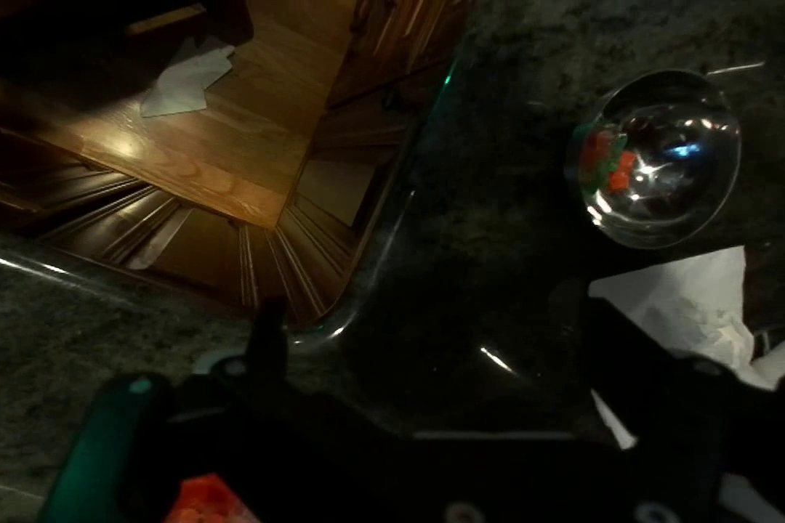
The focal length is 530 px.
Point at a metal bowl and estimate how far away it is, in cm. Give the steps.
Pixel: (663, 117)
Opposite edges: (583, 200), (735, 117)
Apparent span = √((735 − 583)² + (200 − 117)²) = 173 px
True span ≈ 12.4 cm
Depth = focal length × true span / apparent span = 530 × 12.4 / 173 = 38.0 cm
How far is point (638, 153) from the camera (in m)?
0.396
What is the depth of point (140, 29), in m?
1.178
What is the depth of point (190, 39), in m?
1.202
